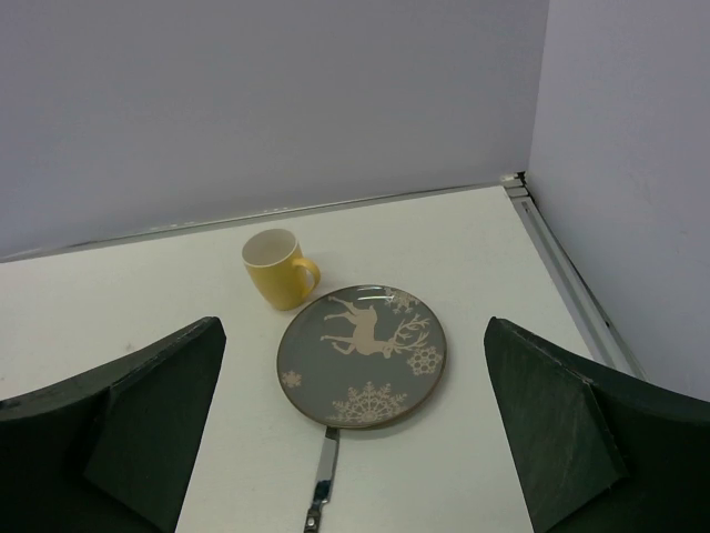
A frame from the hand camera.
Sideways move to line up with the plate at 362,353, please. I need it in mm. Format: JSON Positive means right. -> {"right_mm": 12}
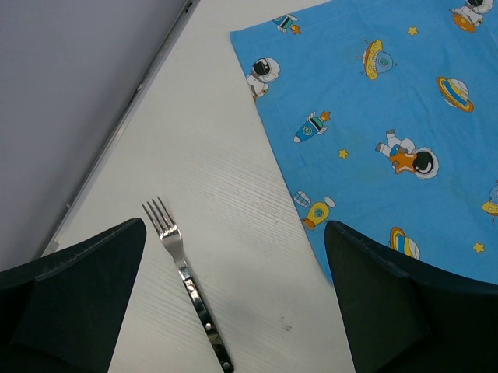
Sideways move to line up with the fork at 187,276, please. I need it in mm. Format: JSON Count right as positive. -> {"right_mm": -62}
